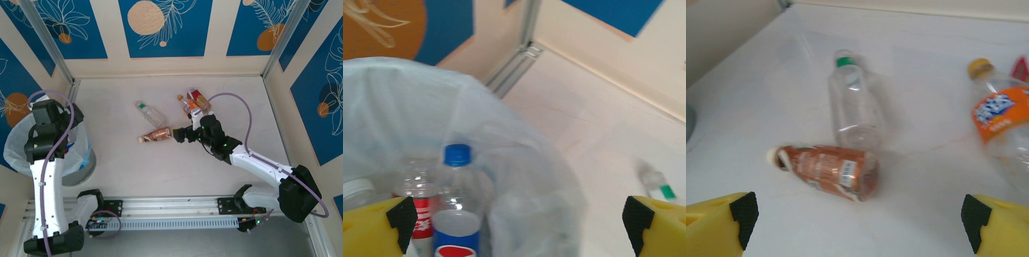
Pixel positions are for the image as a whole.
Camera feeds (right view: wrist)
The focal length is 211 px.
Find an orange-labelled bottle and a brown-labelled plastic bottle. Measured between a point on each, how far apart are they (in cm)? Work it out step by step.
Orange-labelled bottle: at (1002, 123), depth ≈ 21.6 cm
Brown-labelled plastic bottle: at (828, 171), depth ≈ 23.4 cm
Gap in the image plane ≈ 19.0 cm
Depth gap = 23.4 - 21.6 = 1.8 cm
Distance = √(gap in the image plane² + depth gap²) = √(19.0² + 1.8²) = 19.1 cm
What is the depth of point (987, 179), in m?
0.247
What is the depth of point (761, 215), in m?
0.284
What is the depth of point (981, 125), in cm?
24.3
